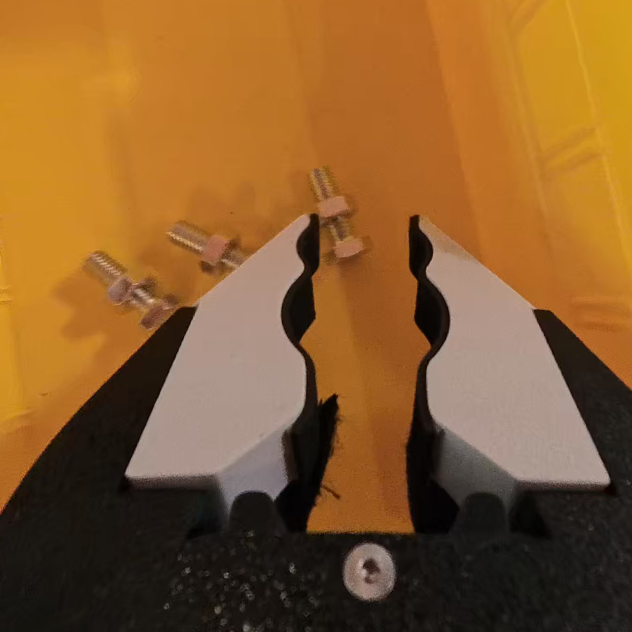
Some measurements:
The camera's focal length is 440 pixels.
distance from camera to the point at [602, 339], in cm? 11.8
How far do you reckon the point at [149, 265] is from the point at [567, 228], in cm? 15.0
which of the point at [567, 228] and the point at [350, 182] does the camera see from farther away point at [350, 182]
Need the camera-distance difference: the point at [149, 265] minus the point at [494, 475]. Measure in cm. 11.5
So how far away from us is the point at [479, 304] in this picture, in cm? 9.3
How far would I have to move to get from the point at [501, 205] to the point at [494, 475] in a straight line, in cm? 11.7
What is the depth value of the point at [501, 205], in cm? 15.4
